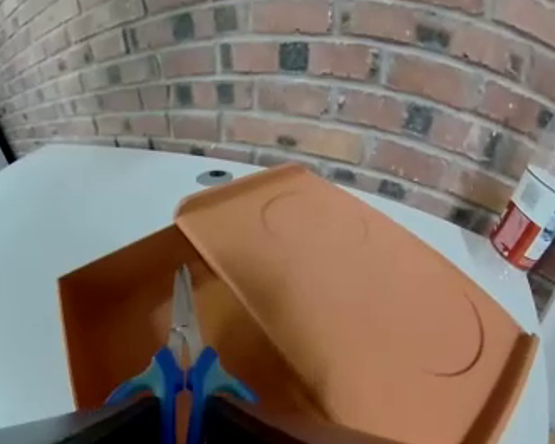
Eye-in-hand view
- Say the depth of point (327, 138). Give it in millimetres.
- It's 412 millimetres away.
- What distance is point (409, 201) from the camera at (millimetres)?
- Somewhere near 417 millimetres.
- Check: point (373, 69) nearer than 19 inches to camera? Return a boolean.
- true
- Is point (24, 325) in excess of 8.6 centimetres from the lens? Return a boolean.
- true
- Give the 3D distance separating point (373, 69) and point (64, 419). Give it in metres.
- Roughly 0.440 metres.
